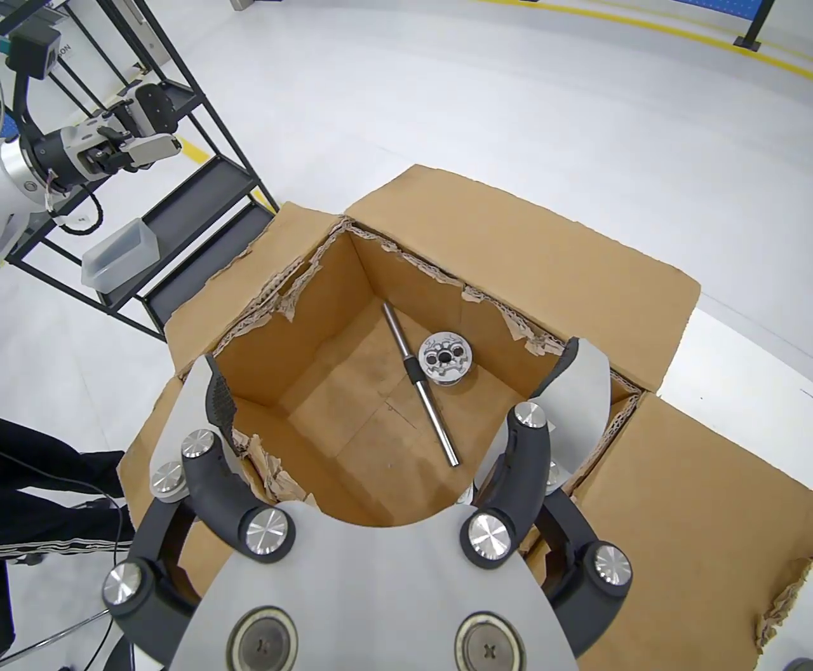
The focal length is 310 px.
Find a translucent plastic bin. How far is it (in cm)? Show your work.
Location: (119, 255)
Edge pixels: (82, 283), (155, 234)
Size in pixels = sqrt((155 - 82)^2 + (283 - 234)^2) = 88 px
Physical size ≈ 29.6 cm
Distance = focal length * physical size / size in pixels = 310 * 29.6 / 88 = 104.3 cm
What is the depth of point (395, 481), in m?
0.364
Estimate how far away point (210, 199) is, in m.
1.214
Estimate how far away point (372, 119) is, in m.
1.749
